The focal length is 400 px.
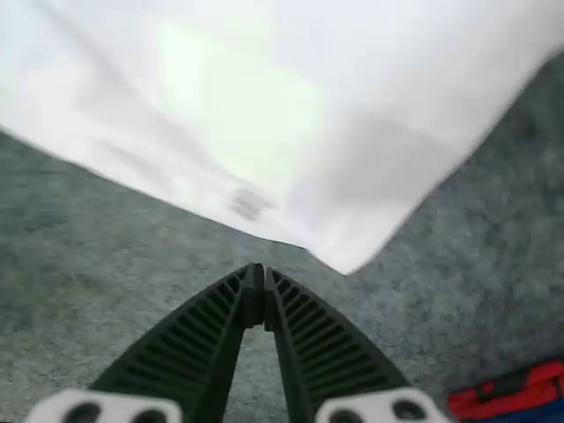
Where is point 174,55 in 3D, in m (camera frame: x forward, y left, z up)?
(0.145, 0.042, 0.057)

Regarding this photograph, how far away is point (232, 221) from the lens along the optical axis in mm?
183

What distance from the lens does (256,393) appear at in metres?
0.24

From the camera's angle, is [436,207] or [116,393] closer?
[116,393]

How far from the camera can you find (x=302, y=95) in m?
0.15

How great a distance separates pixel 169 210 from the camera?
0.594 feet

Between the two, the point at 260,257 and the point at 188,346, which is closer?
the point at 188,346

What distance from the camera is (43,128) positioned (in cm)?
16.2

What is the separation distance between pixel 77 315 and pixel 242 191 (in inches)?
4.72

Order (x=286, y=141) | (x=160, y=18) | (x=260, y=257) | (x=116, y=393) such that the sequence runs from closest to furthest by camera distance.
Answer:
(x=116, y=393) → (x=160, y=18) → (x=286, y=141) → (x=260, y=257)

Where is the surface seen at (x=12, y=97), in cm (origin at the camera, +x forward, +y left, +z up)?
(15.6, 10.9, 4.5)

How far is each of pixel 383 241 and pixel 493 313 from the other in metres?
0.07

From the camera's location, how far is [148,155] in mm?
167

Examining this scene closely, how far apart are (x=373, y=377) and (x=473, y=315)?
5.63 inches

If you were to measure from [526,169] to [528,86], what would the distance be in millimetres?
35

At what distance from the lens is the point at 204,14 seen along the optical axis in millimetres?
138

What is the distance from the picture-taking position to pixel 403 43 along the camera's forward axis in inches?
5.49

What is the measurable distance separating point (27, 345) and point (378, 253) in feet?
0.66

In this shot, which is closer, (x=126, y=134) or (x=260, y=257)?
(x=126, y=134)

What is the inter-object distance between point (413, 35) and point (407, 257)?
0.10m

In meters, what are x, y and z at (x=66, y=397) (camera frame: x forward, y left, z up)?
(0.072, 0.041, -0.034)

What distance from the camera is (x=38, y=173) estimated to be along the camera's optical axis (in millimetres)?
173

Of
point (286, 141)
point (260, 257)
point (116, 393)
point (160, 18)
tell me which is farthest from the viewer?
point (260, 257)
